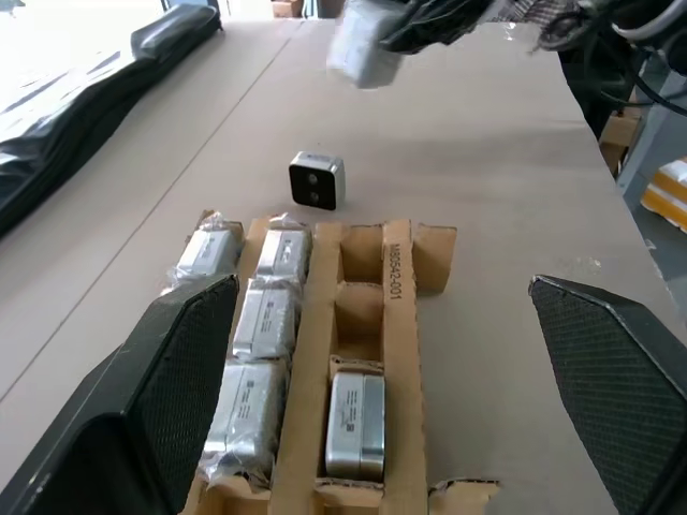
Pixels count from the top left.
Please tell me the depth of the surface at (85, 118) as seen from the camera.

About 40.8 cm from the camera.

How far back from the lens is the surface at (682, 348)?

Estimated at 6.5 cm.

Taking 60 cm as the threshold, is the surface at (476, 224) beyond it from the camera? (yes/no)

no

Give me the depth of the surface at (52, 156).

The depth is 36.3 cm.

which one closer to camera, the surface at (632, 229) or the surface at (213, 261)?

That would be the surface at (213, 261).

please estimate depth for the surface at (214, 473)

About 15.3 cm from the camera.

